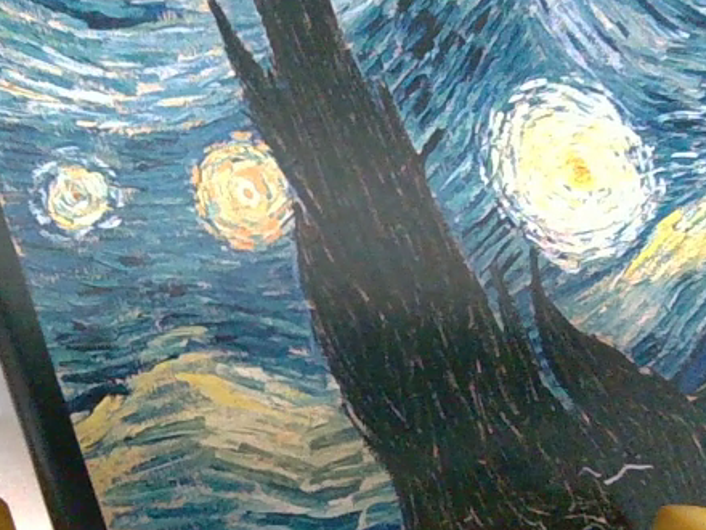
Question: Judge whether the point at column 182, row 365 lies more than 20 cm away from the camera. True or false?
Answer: false

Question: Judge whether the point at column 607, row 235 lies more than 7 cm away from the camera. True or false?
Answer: true

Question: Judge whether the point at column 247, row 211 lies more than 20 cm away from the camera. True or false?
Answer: false

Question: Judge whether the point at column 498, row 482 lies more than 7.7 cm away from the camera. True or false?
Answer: true

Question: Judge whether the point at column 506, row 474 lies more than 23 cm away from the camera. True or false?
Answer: false

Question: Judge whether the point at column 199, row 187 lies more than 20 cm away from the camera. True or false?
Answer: false

